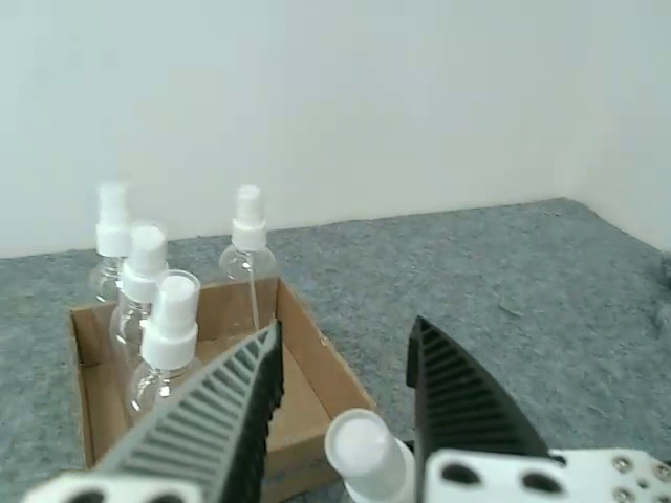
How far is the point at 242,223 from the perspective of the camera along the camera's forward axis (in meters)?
0.314

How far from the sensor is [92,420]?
0.314 meters

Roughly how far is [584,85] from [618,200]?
183mm

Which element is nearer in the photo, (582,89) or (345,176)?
(345,176)

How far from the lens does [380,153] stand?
0.596m

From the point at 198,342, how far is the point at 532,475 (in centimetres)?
34.6

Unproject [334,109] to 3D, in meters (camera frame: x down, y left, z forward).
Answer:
(-0.165, -0.001, 0.537)

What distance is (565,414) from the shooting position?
1.227 ft

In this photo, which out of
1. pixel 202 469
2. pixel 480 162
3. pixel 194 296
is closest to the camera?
pixel 202 469

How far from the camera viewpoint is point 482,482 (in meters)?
0.072

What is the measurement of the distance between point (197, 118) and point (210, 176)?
0.063 metres

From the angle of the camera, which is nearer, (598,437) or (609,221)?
(598,437)

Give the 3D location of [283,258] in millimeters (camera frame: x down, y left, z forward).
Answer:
(5, 56, 526)

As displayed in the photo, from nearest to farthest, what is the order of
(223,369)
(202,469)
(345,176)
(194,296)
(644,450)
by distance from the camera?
(202,469), (223,369), (194,296), (644,450), (345,176)

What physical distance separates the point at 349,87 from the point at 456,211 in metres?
0.272

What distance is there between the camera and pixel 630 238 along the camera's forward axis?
27.63 inches

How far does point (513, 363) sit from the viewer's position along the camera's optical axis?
421 millimetres

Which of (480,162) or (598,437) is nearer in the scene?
(598,437)

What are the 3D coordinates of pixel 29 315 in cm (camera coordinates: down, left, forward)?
(5.1, 25.2, 39.3)

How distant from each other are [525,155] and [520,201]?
0.269 ft

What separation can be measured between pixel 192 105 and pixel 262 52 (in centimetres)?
8.7

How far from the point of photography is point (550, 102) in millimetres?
680

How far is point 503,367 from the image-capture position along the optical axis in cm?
41.3
